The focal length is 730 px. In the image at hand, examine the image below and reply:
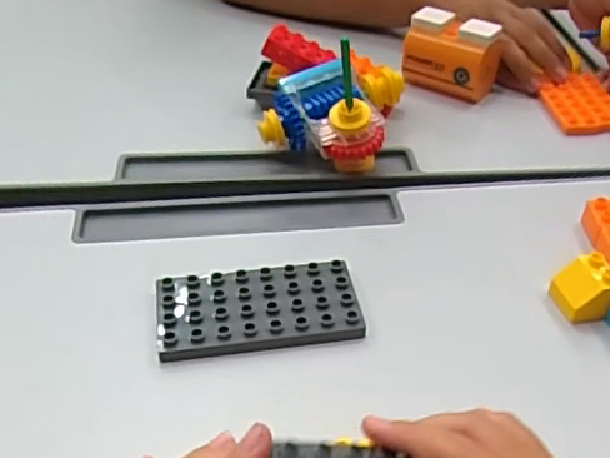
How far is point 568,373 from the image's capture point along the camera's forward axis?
1.460ft

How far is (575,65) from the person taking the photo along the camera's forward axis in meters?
0.731

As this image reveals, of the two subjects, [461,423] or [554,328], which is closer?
[461,423]

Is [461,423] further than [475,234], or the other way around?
[475,234]

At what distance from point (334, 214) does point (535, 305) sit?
16.3cm

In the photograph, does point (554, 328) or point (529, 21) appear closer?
point (554, 328)

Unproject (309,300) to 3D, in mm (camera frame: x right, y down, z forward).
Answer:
(3, 46, 468)

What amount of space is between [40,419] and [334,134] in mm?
294

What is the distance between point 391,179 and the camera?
1.931ft

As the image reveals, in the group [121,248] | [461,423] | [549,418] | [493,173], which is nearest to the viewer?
[461,423]

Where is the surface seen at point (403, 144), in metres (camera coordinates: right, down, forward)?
(0.085, -0.073, 0.631)

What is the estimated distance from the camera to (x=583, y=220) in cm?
54.8

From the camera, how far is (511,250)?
1.729 feet

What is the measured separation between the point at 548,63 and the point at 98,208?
435 mm

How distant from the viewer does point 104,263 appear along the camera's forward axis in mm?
509

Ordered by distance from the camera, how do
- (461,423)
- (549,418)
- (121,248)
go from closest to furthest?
(461,423) → (549,418) → (121,248)

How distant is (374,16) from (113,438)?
0.561 meters

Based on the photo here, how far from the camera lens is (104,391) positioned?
43.3 centimetres

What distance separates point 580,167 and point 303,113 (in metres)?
0.240

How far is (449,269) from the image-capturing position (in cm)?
51.0

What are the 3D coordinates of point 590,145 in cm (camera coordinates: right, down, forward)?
(24.8, -7.2, 63.4)

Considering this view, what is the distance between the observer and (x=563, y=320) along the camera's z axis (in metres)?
0.475
